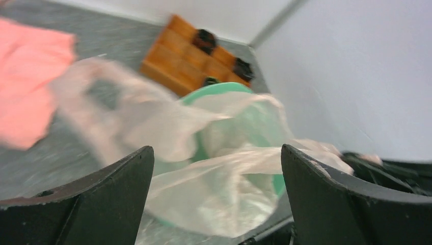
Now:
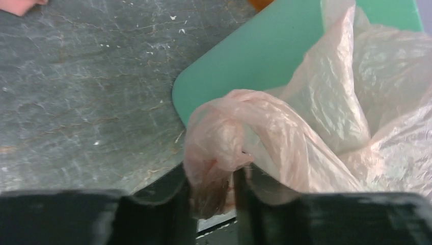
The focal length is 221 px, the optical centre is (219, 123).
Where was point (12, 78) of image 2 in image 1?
[20, 189]
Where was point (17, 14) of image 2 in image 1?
[27, 148]
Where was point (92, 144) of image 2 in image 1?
hidden
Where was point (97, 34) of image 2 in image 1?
[77, 148]
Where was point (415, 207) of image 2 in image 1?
on the gripper
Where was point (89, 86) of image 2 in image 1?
hidden
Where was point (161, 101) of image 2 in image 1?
hidden
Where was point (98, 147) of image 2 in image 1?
hidden
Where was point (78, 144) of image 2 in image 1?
hidden
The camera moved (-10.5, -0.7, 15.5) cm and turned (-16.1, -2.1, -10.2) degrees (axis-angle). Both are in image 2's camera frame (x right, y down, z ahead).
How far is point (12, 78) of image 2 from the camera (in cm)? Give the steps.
In image 1: (20, 189)
Lens distortion: small
Without the rotation = (20, 189) rotated by (16.1, 2.1, 10.2) degrees = (35, 91)
Parallax in x = 35 - 12 = 23 px
Pixels from centre = 35 - 219 = -184 px
Depth = (focal length * move right - pixels from centre * move ahead) / parallax = (221 * (-10.5) - (-184) * 15.5) / 23 = (-2320.5 - (-2852)) / 23 = 531.5 / 23 = 23.1 cm
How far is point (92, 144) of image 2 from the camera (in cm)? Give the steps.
In image 1: hidden, so can't triangulate
Depth: about 27.7 cm
